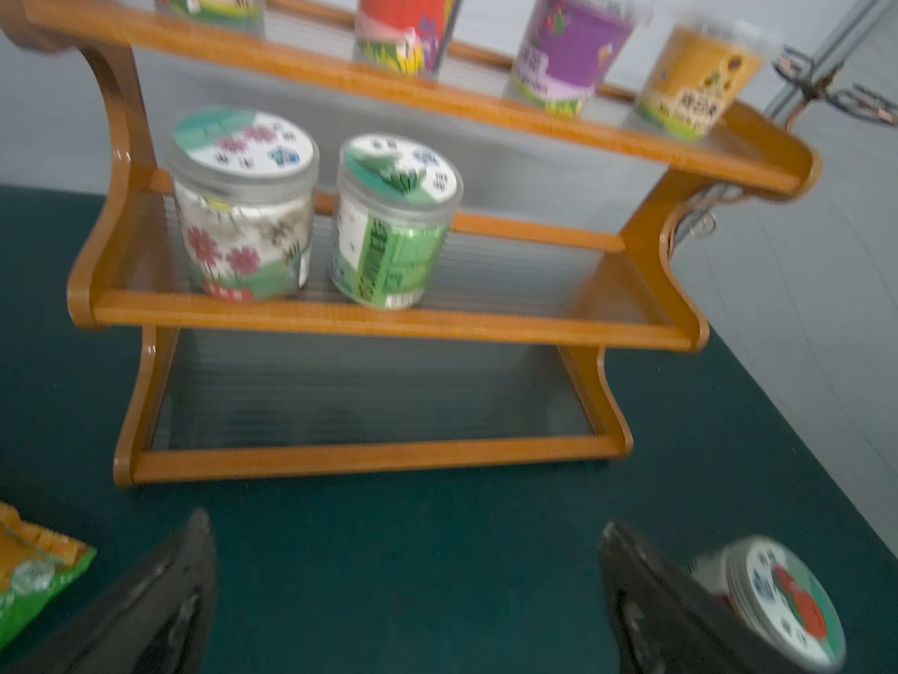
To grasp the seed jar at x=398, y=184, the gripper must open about 7.3 cm.
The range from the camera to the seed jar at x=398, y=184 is 23.9 cm.
